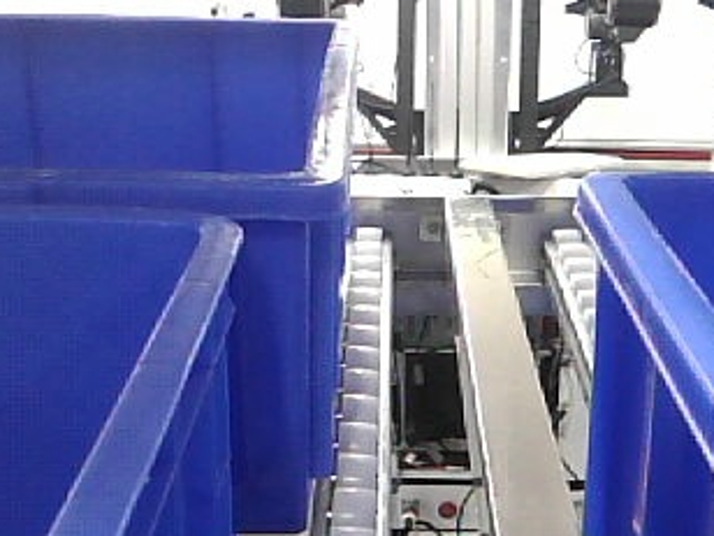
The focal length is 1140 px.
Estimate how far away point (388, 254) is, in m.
0.929
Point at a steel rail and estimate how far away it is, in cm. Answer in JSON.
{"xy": [518, 469], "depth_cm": 54.7}
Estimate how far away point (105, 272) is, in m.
0.421
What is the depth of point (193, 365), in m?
0.312
